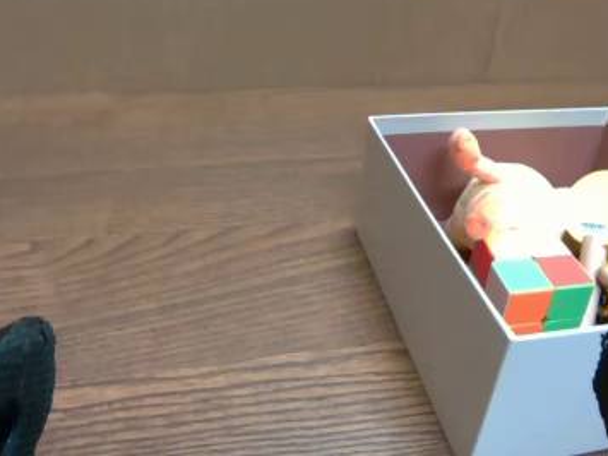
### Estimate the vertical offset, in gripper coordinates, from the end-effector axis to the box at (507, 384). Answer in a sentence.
Shift 0.108 m down.

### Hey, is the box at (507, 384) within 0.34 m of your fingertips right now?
yep

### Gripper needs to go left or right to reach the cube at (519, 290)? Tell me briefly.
Right, I think.

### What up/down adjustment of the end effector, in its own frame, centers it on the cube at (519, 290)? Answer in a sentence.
Move the gripper 0.121 m down.

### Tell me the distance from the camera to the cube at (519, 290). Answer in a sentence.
That's 0.290 m.

